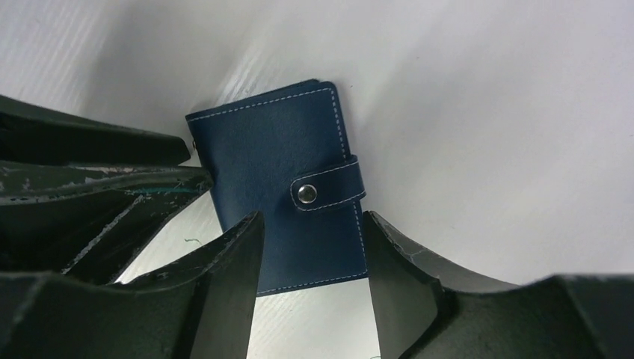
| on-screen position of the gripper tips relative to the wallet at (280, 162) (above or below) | below |
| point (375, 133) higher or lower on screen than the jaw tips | higher |
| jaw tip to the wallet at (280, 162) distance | 3.6 centimeters |
